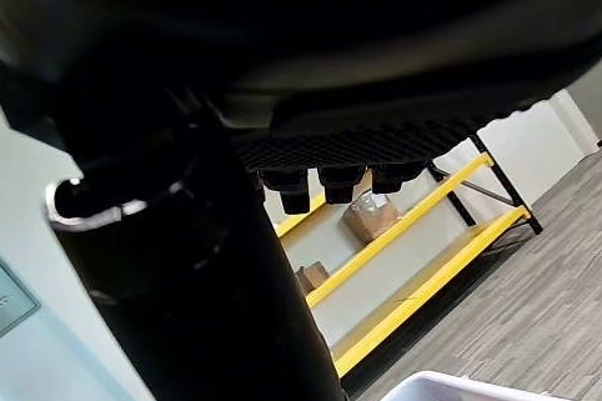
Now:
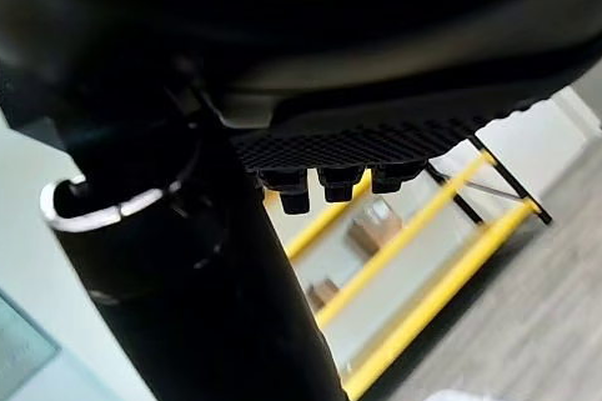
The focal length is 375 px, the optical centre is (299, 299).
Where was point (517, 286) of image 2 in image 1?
[501, 289]
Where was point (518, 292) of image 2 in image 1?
[502, 295]
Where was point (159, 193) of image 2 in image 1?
moved
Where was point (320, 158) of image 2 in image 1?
on the gripper
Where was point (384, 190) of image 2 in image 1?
on the gripper
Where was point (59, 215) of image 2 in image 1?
on the gripper
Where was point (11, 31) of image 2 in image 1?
on the gripper
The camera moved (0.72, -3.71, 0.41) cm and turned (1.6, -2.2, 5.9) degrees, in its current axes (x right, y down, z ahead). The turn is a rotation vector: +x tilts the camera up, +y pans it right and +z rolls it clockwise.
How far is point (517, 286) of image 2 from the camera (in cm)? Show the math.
Same point in image 1: (501, 289)
Lens distortion: small
Corrected for the turn = (501, 289) rotated by (-1.6, 2.2, -5.9) degrees = (518, 277)
Disparity in y = 277 - 286 = -9 px, too small to triangulate
Estimated depth ≈ 158.9 cm
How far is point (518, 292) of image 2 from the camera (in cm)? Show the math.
Same point in image 1: (502, 295)
Lens distortion: small
Corrected for the turn = (502, 295) rotated by (-1.6, 2.2, -5.9) degrees = (520, 283)
Disparity in y = 283 - 292 = -9 px, too small to triangulate
Estimated depth ≈ 154.3 cm
